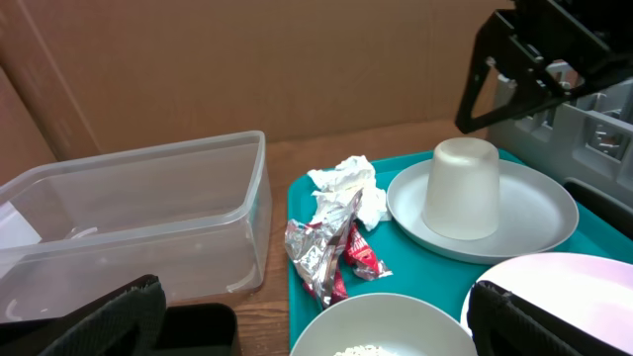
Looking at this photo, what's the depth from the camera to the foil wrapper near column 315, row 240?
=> about 29.3 cm
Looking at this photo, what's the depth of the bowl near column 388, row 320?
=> about 22.8 cm
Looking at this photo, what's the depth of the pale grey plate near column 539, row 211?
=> about 34.3 cm
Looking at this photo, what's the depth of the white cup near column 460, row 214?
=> about 30.8 cm
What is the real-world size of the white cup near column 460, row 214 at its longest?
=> about 10.1 cm
